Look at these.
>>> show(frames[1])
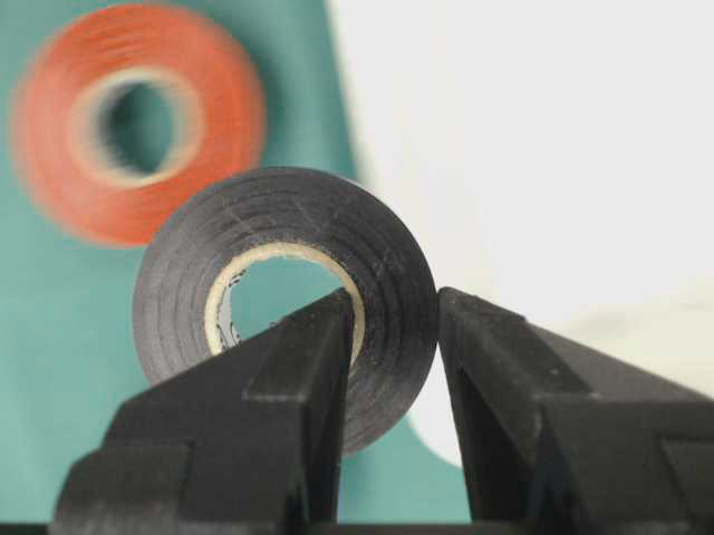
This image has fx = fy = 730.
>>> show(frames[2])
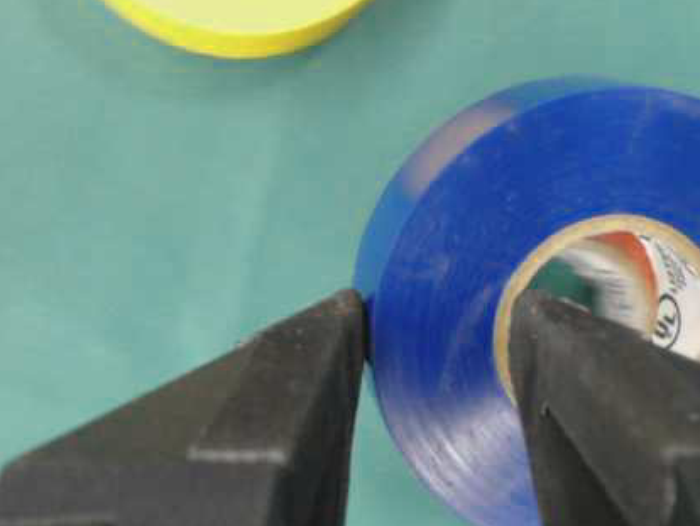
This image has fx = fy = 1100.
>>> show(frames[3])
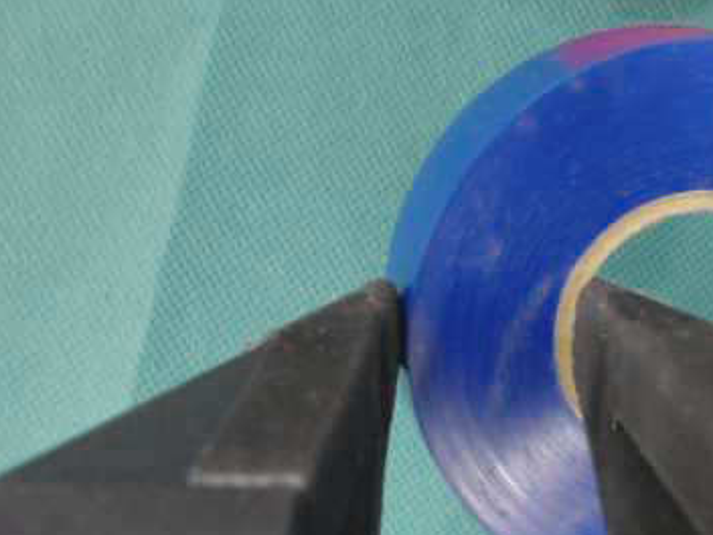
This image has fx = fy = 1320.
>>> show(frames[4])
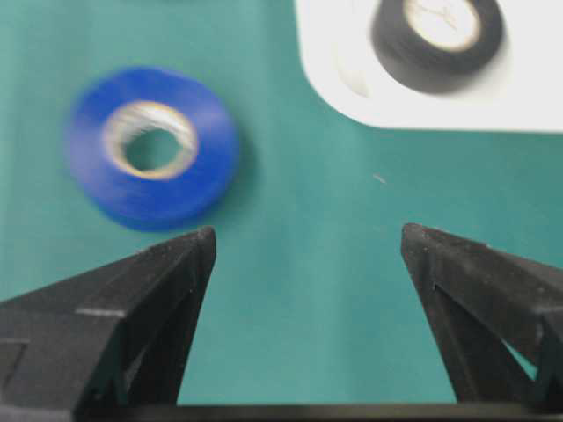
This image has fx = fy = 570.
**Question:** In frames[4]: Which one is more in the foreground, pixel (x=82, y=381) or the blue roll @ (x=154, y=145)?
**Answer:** pixel (x=82, y=381)

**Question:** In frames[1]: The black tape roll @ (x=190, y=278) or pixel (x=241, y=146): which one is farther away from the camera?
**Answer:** pixel (x=241, y=146)

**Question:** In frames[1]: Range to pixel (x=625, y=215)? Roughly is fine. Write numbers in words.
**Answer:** twenty-six centimetres

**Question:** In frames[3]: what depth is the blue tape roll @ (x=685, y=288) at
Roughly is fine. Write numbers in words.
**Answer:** twenty-three centimetres

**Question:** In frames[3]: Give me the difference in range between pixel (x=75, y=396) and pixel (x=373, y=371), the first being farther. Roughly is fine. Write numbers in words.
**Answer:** eight centimetres

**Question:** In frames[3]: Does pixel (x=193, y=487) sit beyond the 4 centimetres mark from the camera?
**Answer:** yes

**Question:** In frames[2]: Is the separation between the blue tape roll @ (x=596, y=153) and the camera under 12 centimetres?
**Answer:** no

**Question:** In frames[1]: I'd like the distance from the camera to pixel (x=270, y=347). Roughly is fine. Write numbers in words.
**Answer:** eleven centimetres

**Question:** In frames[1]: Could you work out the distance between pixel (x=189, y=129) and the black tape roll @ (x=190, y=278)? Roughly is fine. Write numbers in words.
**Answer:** eight centimetres

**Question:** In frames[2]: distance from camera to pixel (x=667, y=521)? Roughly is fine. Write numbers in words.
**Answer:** eight centimetres

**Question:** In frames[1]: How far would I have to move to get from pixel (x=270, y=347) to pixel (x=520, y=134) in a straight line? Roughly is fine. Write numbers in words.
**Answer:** seventeen centimetres

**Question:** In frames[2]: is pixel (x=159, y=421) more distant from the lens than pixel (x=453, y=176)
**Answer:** no

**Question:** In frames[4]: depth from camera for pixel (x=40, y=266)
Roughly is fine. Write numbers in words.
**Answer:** twenty-five centimetres

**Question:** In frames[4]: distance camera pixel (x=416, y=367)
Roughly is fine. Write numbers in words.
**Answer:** twenty-six centimetres

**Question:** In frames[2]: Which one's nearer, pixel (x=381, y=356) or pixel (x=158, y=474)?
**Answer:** pixel (x=158, y=474)

